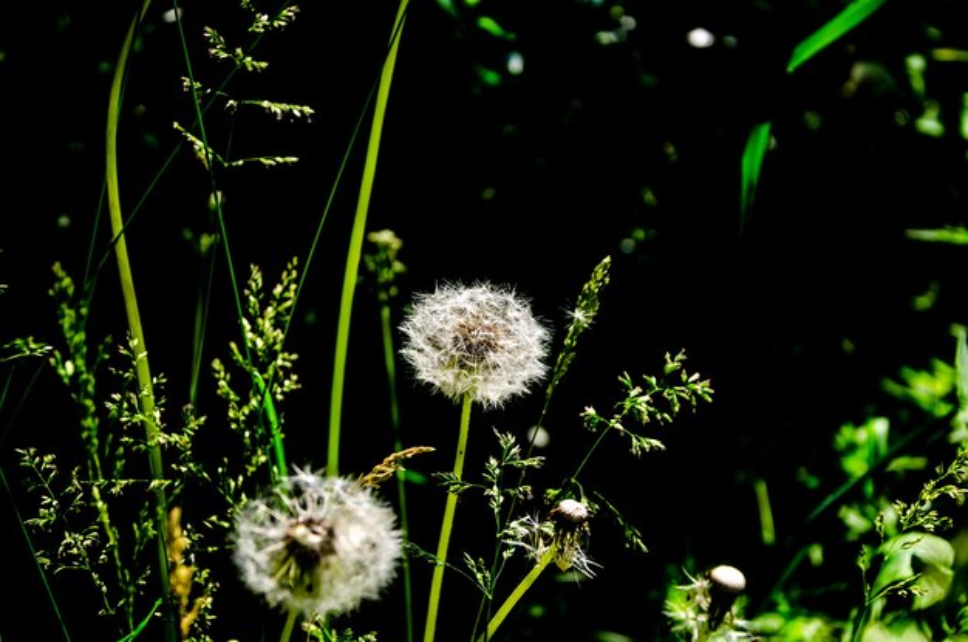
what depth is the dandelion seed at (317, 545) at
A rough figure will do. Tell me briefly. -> 30 cm, roughly.
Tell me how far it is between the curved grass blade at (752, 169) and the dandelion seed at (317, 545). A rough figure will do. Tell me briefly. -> My estimate is 22 cm.
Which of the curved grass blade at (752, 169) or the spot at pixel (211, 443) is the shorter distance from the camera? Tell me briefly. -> The closer one is the curved grass blade at (752, 169).
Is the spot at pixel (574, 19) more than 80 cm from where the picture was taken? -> nope
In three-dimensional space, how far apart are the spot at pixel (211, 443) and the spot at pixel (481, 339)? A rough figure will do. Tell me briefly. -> approx 22 cm
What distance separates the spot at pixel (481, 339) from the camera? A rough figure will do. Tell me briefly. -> The spot at pixel (481, 339) sits about 42 cm away.
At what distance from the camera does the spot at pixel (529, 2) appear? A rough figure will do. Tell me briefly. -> Somewhere near 58 cm.
